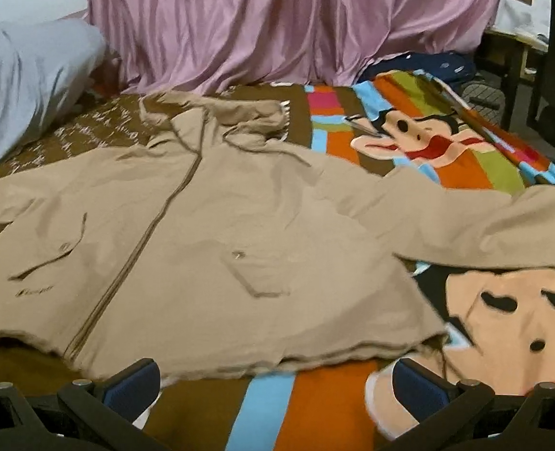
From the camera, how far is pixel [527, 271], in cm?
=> 34.2 centimetres
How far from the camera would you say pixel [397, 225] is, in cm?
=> 43.5 centimetres
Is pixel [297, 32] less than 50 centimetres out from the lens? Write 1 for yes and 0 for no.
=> 0
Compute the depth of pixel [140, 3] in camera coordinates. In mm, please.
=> 1089 millimetres
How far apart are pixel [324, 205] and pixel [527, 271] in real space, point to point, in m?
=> 0.260 metres
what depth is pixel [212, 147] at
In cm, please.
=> 64.5 centimetres
